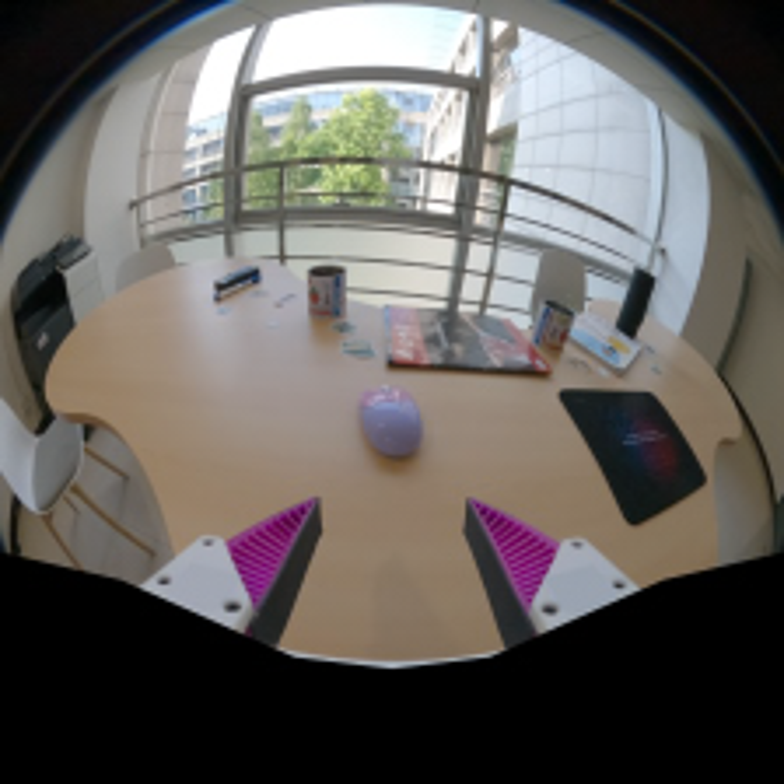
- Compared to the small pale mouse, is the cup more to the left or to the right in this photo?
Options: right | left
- right
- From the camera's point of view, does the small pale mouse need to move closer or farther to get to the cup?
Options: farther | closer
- farther
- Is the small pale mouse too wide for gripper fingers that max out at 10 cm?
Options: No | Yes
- No
